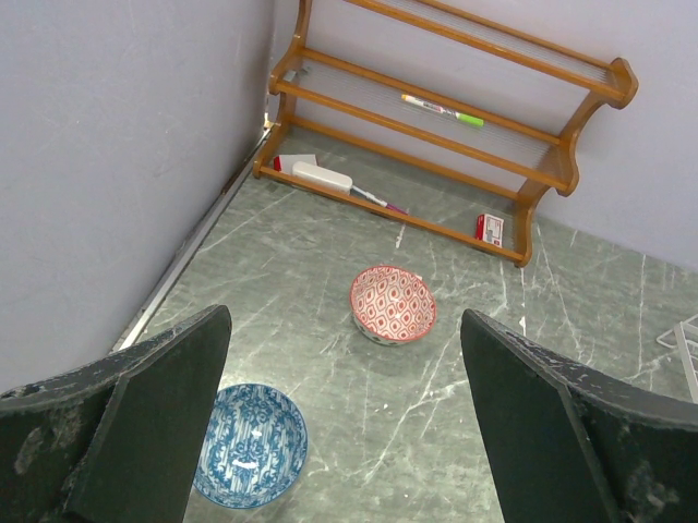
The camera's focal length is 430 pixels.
Given the small box @ (489,229) and the blue bowl @ (251,444), return the one closer to the camera.
Options: the blue bowl | the small box
the blue bowl
Determine the distance from the green-tipped pen @ (442,109) to the blue bowl @ (251,444).
Options: 10.8 inches | 48.3 inches | 22.8 inches
22.8 inches
How far is the green-tipped pen @ (442,109) from me, looking through this camera?
Options: 27.9 inches | 57.7 inches
27.9 inches
Identify the one closer to the camera: point (247,31) or the white block @ (322,177).
Options: point (247,31) | the white block @ (322,177)
point (247,31)
the depth at point (651,357)?
Options: 53.6 inches | 27.1 inches
27.1 inches
